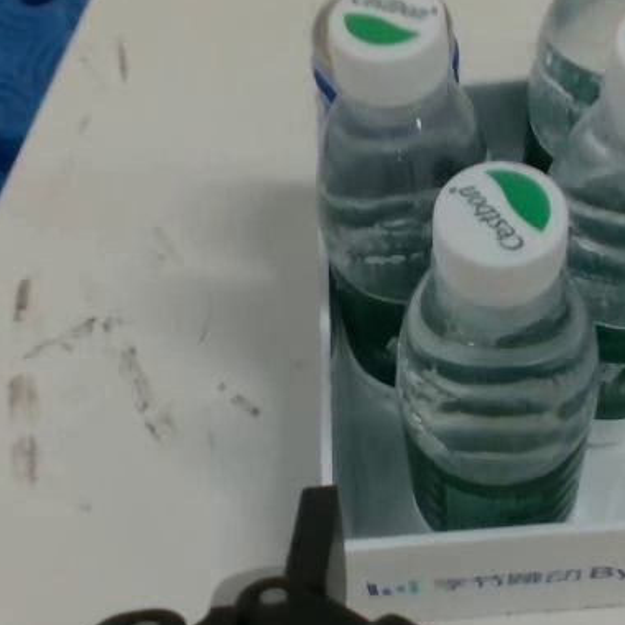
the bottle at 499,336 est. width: 2 inches
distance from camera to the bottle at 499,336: 10 inches
